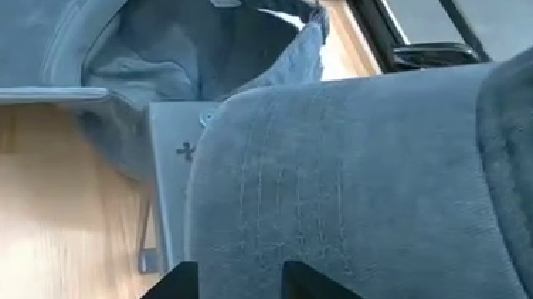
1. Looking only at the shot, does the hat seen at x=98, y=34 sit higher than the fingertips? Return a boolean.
True.
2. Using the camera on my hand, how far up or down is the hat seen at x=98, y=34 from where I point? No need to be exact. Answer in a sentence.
The hat seen at x=98, y=34 is 5 cm up.
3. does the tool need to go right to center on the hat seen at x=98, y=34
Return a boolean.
False
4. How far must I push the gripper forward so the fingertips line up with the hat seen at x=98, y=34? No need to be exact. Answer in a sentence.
That'd be 27 cm.
